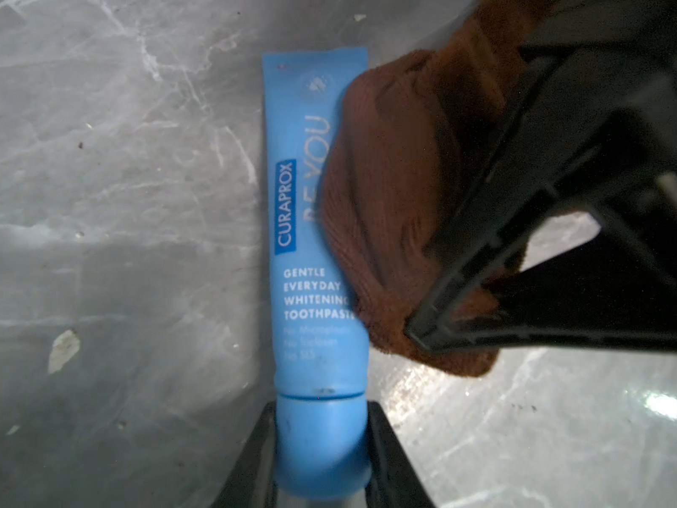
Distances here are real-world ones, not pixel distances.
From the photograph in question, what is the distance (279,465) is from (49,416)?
79mm

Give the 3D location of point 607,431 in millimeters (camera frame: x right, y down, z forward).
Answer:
(105, 65, 114)

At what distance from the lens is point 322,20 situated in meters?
0.133

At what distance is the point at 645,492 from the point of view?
0.111 metres

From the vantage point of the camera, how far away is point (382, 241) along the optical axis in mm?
84

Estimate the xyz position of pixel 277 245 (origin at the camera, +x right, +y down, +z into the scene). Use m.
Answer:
(-0.020, -0.003, 0.093)

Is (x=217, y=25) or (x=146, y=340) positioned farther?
(x=217, y=25)

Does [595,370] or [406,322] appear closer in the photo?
[406,322]

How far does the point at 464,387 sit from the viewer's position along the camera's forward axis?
109mm

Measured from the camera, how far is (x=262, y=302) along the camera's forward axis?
0.105 m

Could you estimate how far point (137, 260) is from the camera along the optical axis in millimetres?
102

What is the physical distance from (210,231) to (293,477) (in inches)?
3.20

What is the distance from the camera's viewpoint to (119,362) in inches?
3.75

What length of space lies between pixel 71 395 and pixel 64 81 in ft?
0.373

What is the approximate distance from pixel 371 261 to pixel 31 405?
0.391 feet

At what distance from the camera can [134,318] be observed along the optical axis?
0.098 m
